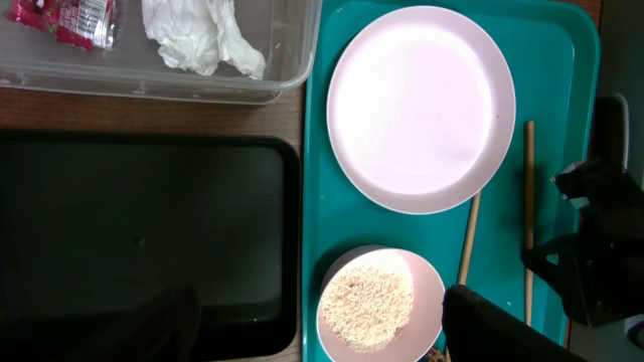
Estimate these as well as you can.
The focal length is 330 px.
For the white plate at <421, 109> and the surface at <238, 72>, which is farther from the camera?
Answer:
white plate at <421, 109>
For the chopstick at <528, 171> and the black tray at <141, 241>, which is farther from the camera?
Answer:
chopstick
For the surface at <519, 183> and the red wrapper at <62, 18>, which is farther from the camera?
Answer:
surface at <519, 183>
